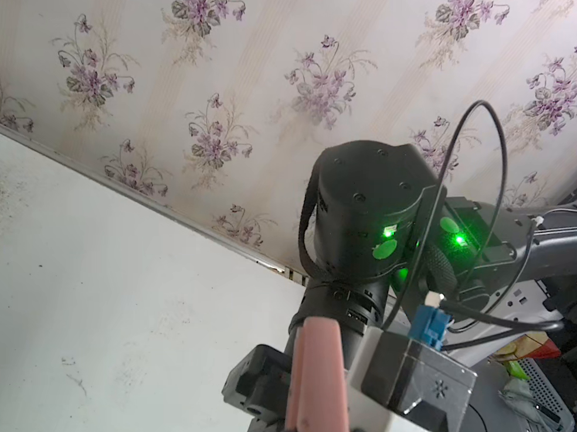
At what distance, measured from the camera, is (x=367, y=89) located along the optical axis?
652 mm

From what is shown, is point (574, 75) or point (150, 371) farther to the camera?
point (574, 75)

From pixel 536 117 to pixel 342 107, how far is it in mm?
335

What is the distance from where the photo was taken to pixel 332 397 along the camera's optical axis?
8.8 cm

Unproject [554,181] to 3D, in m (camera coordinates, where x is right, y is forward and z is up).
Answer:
(0.504, 0.703, 0.062)

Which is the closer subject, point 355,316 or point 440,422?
point 440,422

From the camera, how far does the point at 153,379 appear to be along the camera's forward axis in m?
0.499

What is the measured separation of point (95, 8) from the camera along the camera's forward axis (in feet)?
2.028

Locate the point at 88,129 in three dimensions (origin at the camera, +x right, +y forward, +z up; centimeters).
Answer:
(-34.1, 72.4, 14.0)

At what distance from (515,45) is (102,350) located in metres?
0.709

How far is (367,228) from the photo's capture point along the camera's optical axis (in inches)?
8.01

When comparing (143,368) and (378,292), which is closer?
(378,292)

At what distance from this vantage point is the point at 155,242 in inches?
25.55

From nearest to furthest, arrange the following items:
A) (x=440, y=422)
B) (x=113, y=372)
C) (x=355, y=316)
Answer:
(x=440, y=422), (x=355, y=316), (x=113, y=372)

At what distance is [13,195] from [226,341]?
34.6 cm

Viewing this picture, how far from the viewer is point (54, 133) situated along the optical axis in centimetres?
73.2

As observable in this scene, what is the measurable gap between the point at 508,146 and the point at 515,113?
0.057 m

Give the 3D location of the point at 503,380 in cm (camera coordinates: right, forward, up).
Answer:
(52.4, 90.3, -37.3)

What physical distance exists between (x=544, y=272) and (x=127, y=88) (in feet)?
2.123

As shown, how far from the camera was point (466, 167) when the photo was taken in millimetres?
708

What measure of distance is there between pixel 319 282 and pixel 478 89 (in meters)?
0.532

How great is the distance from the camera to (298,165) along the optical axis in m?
0.735

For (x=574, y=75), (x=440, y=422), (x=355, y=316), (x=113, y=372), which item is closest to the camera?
(x=440, y=422)
